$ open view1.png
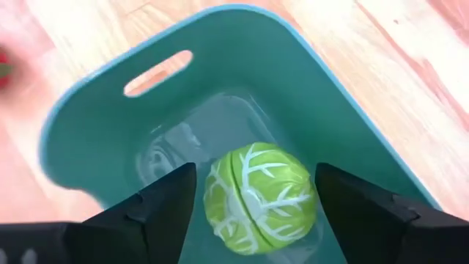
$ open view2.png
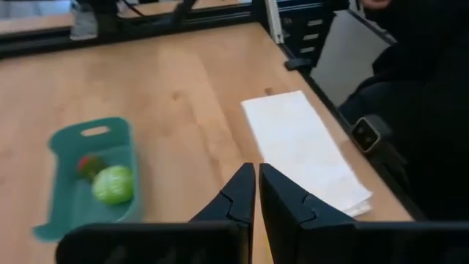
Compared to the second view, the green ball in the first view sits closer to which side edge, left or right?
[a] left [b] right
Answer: b
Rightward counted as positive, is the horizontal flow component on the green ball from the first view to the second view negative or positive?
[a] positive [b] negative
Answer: b
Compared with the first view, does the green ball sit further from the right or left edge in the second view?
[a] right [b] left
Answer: a
